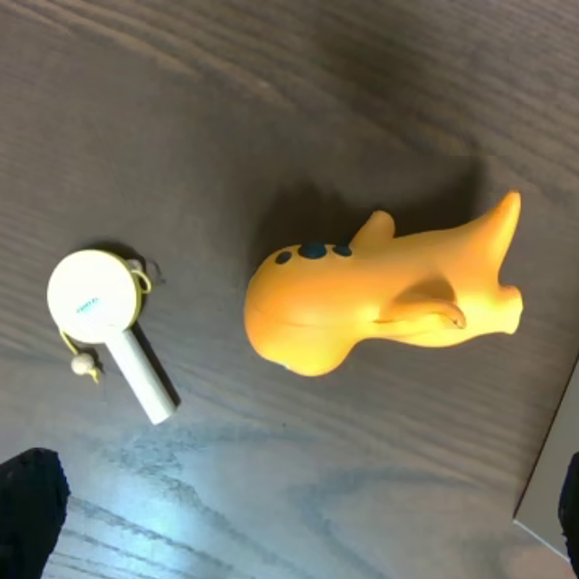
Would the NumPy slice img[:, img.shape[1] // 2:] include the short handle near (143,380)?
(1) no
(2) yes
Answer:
(1)
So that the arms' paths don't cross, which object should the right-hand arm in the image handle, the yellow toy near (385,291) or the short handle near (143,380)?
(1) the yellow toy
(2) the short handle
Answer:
(1)
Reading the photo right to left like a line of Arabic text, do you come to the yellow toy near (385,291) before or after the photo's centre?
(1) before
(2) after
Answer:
(1)
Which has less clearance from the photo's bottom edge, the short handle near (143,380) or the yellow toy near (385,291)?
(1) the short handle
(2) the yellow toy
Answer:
(1)
